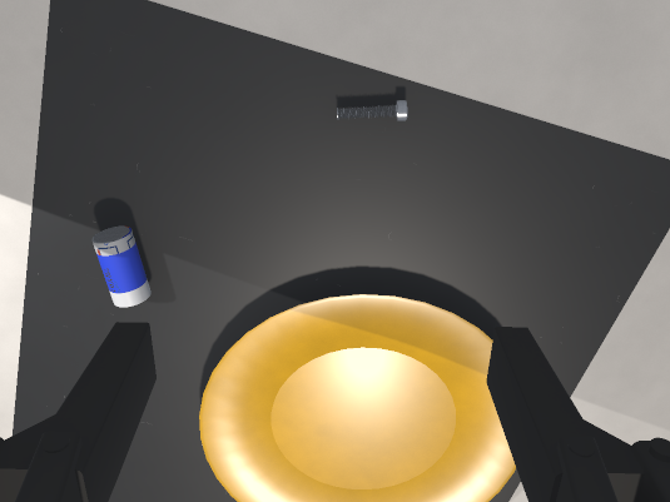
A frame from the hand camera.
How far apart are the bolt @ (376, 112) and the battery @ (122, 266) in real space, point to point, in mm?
195
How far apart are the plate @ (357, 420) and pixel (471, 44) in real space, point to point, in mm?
297
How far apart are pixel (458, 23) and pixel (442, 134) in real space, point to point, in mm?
68
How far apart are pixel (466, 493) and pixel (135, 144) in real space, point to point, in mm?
381
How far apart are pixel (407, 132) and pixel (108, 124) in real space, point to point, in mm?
191
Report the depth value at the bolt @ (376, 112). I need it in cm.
37.9
